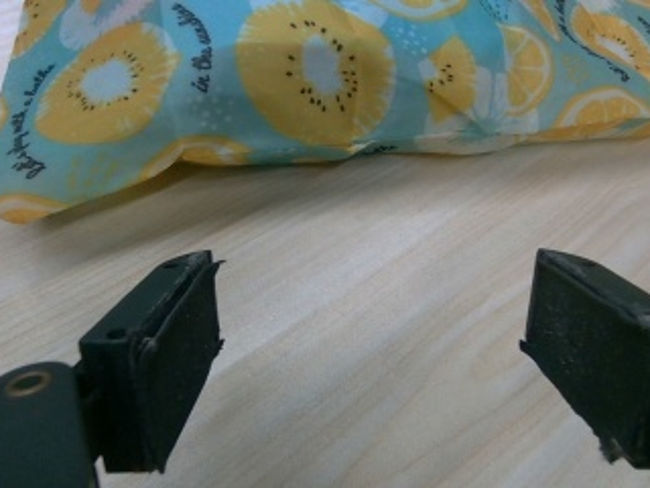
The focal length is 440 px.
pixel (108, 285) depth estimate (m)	0.134
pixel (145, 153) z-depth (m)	0.130
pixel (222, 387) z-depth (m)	0.121
